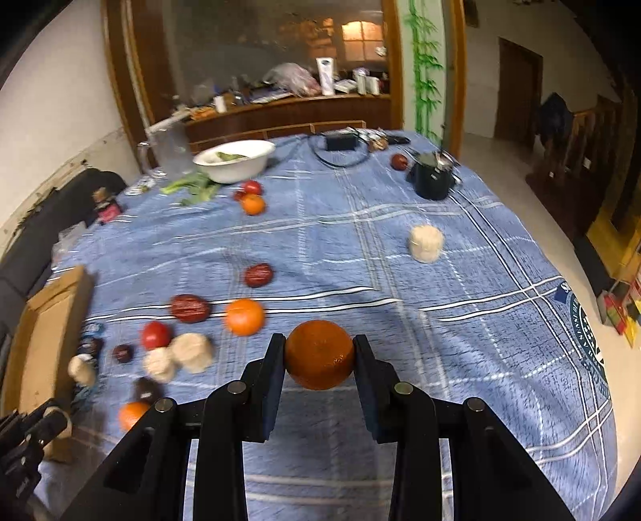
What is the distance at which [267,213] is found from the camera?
0.329 metres

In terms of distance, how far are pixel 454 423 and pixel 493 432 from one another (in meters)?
0.015

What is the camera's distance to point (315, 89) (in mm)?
736

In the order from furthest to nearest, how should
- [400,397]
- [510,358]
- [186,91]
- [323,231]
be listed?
[186,91]
[323,231]
[510,358]
[400,397]

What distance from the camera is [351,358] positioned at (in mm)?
104

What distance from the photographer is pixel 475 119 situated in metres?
2.742

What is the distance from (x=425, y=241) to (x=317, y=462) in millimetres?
208

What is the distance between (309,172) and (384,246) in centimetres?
22.6

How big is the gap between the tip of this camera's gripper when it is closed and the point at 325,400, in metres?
0.056

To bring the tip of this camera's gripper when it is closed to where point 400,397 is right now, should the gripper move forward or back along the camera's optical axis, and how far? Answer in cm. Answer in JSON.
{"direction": "back", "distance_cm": 5.9}

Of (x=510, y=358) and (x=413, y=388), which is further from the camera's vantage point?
(x=510, y=358)

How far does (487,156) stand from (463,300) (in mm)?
3337

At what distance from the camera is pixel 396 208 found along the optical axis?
304 millimetres

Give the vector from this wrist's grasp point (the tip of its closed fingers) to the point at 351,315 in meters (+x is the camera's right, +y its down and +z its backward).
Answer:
(0.028, -0.004, -0.073)

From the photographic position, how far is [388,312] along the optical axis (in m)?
0.181

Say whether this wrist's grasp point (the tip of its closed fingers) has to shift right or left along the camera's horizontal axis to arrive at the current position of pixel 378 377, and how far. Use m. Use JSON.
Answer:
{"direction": "right", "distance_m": 0.022}

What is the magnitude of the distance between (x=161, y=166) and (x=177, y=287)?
367 millimetres

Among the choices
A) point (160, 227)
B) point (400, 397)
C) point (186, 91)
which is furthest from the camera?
point (186, 91)

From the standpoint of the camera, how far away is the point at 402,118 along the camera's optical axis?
74.9 centimetres

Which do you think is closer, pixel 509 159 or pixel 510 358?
pixel 510 358

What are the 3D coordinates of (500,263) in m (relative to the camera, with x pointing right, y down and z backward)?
(0.203, -0.015, -0.216)

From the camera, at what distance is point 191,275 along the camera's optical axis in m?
0.260

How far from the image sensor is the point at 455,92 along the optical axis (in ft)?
2.015

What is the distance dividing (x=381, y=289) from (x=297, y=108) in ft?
2.811

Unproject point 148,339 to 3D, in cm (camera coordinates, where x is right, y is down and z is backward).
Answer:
(-15.1, 5.7, -17.9)

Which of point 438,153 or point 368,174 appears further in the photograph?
point 368,174

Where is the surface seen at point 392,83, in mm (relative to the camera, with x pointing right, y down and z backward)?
(274, -698, -657)
